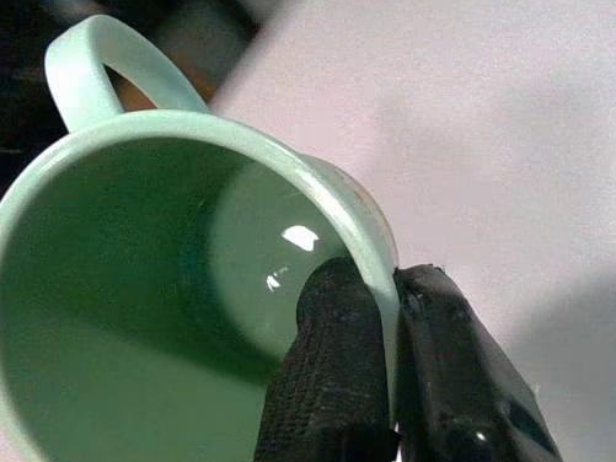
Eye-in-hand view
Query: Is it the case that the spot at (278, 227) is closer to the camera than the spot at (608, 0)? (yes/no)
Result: yes
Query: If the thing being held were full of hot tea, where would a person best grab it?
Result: By its handle
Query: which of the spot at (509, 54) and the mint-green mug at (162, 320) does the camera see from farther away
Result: the spot at (509, 54)
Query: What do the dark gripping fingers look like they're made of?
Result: They look like textured black rubber or a similar soft plastic.
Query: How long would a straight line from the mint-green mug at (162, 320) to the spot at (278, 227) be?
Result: 4.3cm
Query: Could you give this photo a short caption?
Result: Gripper pinching a pale green mug
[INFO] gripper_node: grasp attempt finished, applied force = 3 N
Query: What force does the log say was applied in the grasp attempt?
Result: 3 N
